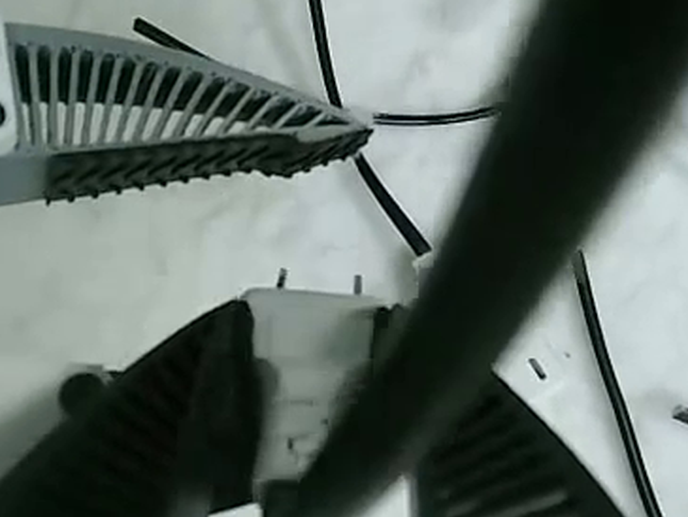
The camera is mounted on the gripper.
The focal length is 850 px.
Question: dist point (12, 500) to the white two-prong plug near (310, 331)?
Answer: ~49 millimetres

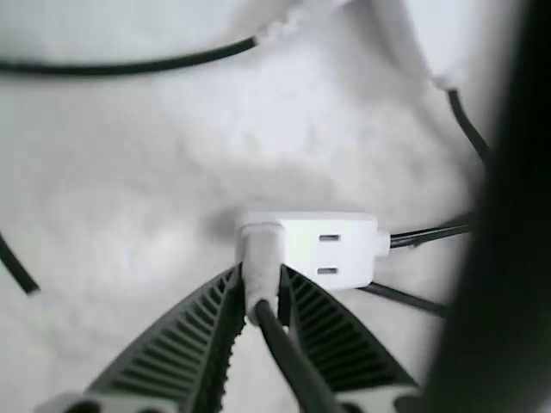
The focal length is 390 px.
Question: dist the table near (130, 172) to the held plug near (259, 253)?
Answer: ~53 millimetres

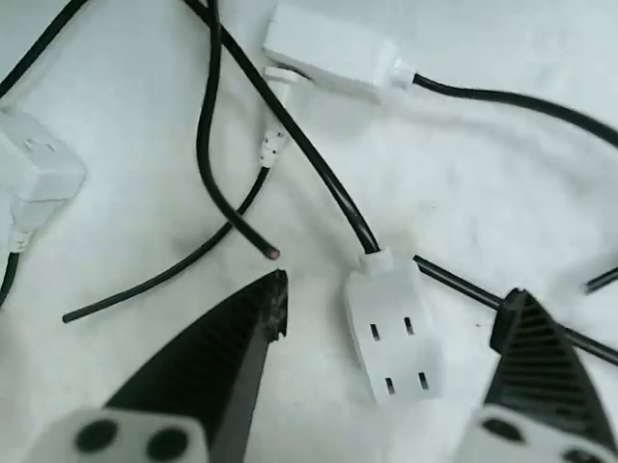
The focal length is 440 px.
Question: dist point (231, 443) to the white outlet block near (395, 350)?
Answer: ~92 millimetres

